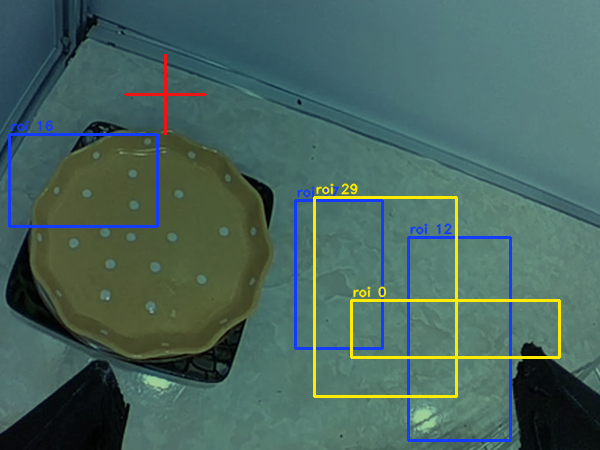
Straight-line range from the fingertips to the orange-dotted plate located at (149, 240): 0.291 m.
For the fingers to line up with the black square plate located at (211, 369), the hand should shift 0.077 m to the left.
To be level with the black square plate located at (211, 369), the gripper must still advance 0.162 m.
